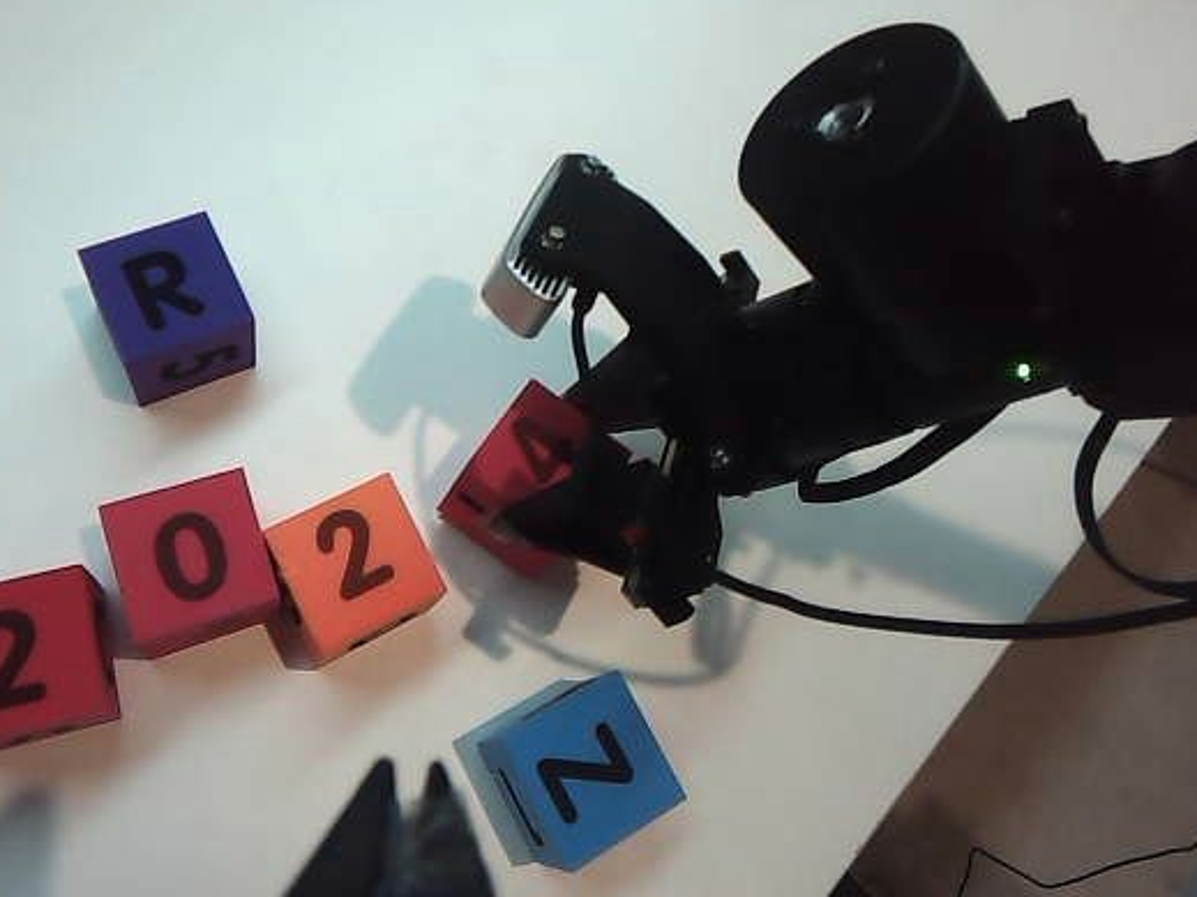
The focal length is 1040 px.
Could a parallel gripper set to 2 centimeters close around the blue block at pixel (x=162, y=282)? no
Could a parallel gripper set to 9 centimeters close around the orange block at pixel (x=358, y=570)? yes
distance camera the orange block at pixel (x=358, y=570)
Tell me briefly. Close to 37.8 centimeters.
